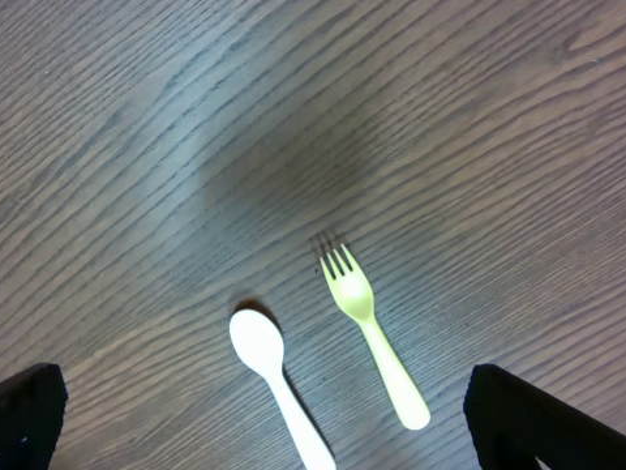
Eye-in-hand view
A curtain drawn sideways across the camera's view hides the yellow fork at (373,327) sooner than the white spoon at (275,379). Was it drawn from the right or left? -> right
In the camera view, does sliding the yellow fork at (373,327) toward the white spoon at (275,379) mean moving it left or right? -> left
